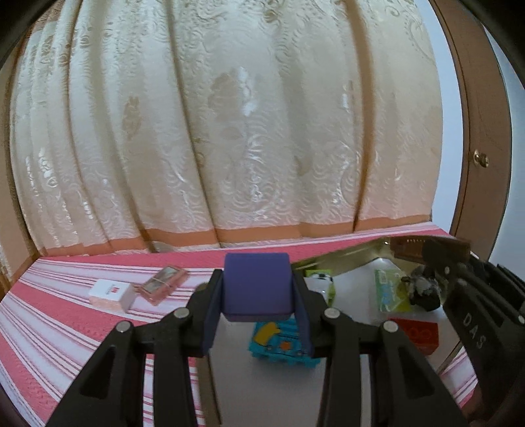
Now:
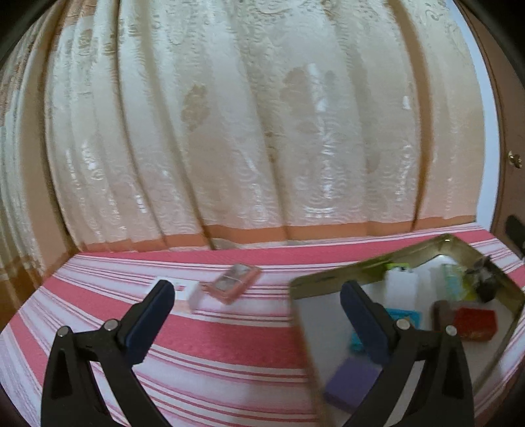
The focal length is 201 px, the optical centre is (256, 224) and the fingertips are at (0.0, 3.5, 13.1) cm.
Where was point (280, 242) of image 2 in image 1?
[211, 245]
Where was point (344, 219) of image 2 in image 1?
[273, 222]
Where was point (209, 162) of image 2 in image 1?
[143, 170]
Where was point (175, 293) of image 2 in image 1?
[110, 295]
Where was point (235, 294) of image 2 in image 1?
[161, 296]
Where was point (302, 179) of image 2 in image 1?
[227, 184]
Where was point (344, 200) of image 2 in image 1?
[271, 203]
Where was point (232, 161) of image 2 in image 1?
[161, 169]
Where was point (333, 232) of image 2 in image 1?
[263, 234]
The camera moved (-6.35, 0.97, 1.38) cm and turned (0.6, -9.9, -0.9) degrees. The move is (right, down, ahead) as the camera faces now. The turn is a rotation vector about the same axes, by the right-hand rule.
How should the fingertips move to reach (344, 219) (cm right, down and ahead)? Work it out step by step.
In image 1: (273, 222)
Lens distortion: too large to triangulate
Depth by eye ~ 33.2 cm
Right of the camera ~ 15.5 cm
Down from the camera ~ -0.9 cm
From the fingertips = (right, down, depth) - fingertips = (15.5, -0.9, 33.2) - (0.0, 3.5, 13.1) = (15.5, -4.4, 20.1) cm
Between the fingers? no
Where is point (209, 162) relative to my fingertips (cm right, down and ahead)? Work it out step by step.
In image 1: (143, 170)
Lens distortion: too large to triangulate
Depth by eye ~ 32.2 cm
Right of the camera ~ -8.0 cm
Down from the camera ~ -10.5 cm
From the fingertips = (right, down, depth) - fingertips = (-8.0, -10.5, 32.2) - (0.0, 3.5, 13.1) = (-8.0, -14.0, 19.1) cm
Between the fingers? no
